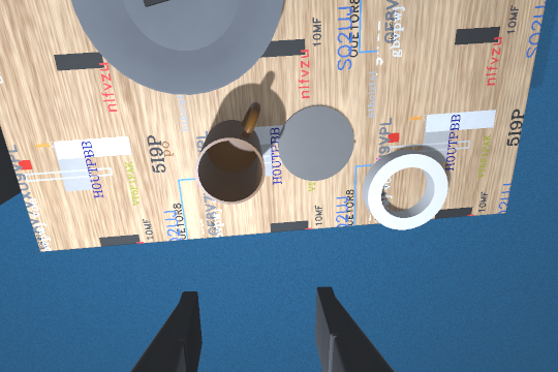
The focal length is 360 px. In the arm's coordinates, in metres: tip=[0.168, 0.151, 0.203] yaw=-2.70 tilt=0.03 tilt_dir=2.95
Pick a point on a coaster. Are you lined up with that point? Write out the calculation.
Coaster: at (315, 143)
Where the gripper would land: (246, 133)
Gap right in the image ≈ 0.095 m
Gap up in the image ≈ -0.035 m
Image right, in the arm's axes = (cos(yaw), sin(yaw)) = (cos(-2.70), sin(-2.70)) = (-0.904, -0.427)
Image up, in the arm's axes = (-sin(yaw), cos(yaw)) = (0.427, -0.904)
Move = gap right * image right + gap up * image up = 0.095 * (-0.904, -0.427) + (-0.035) * (0.427, -0.904) = (-0.101, -0.009) m
New position = tip + move = (0.168, 0.151) + (-0.101, -0.009) = (0.067, 0.142) m
Distance to move = sqrt((-0.101)^2 + (-0.009)^2) = 0.101 m
Lined up (within 0.02 m)? 0.101 >= 0.02, so no
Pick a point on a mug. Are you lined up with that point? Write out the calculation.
Mug: at (231, 160)
Where the gripper would land: (246, 133)
Gap right in the image ≈ -0.020 m
Gap up in the image ≈ -0.056 m
Image right, in the arm's axes = (cos(yaw), sin(yaw)) = (cos(-2.70), sin(-2.70)) = (-0.904, -0.427)
Image up, in the arm's axes = (-sin(yaw), cos(yaw)) = (0.427, -0.904)
Move = gap right * image right + gap up * image up = -0.020 * (-0.904, -0.427) + (-0.056) * (0.427, -0.904) = (-0.006, 0.059) m
New position = tip + move = (0.168, 0.151) + (-0.006, 0.059) = (0.162, 0.210) m
Distance to move = sqrt((-0.006)^2 + 0.059^2) = 0.059 m
Lined up (within 0.02 m)? 0.059 >= 0.02, so no
